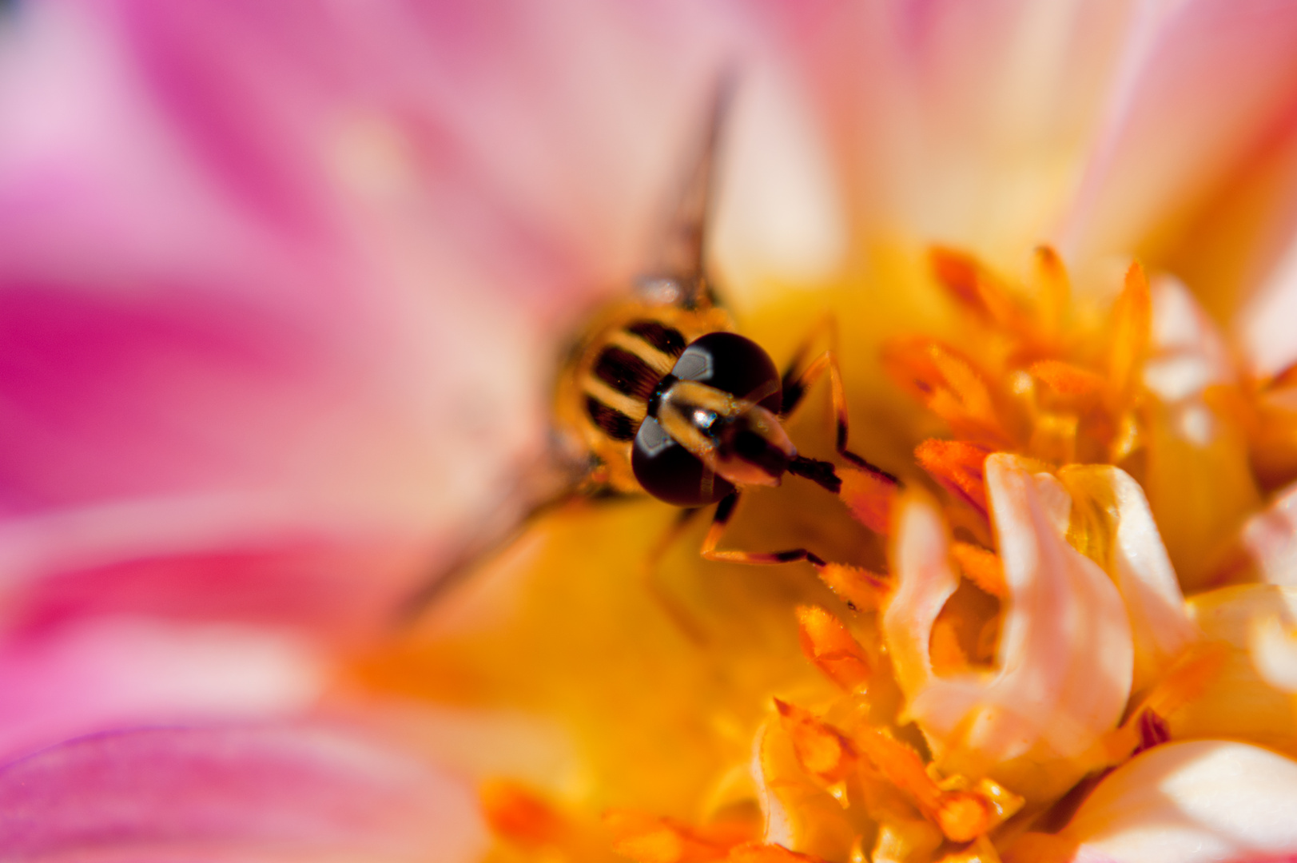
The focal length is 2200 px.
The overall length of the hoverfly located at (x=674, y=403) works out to 1.0 centimetres.
